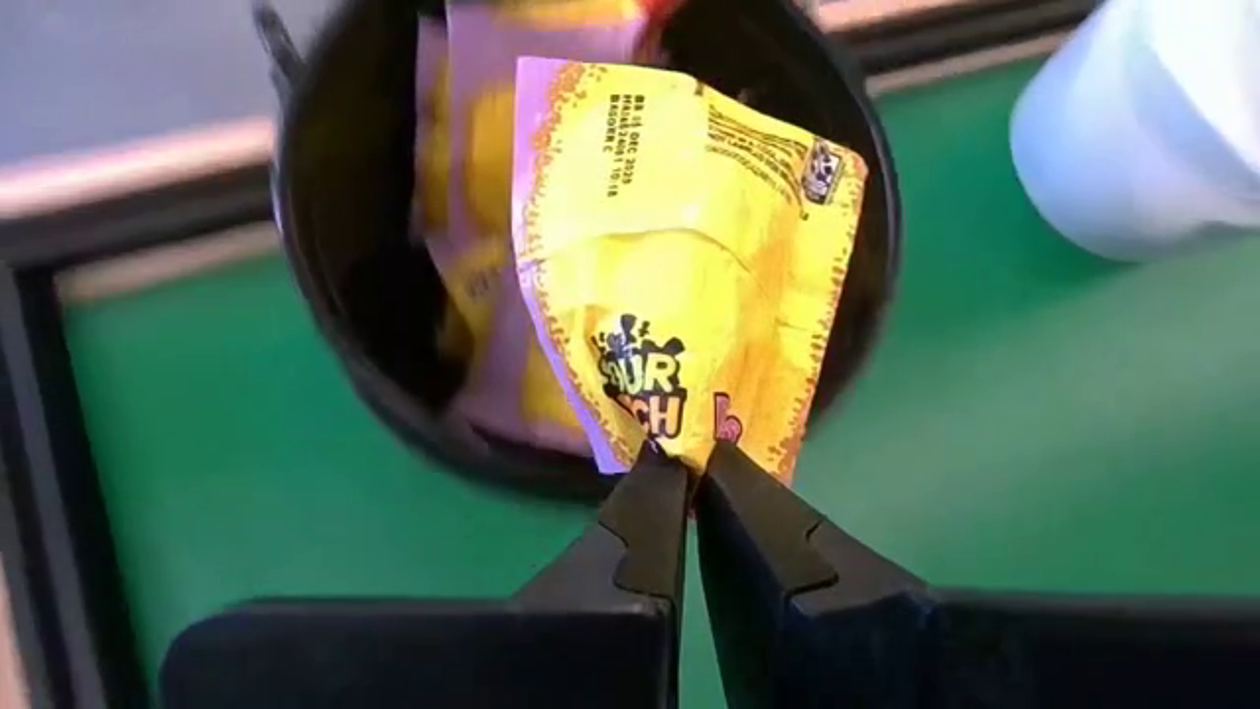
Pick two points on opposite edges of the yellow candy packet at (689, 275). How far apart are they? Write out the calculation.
True size ≈ 6.0 cm
Opposite edges: (517, 259), (838, 290)
Size in the image = √((838 − 517)² + (290 − 259)²) = 322 px
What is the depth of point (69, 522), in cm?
20.3
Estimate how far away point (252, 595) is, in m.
0.22
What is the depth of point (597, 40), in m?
0.15
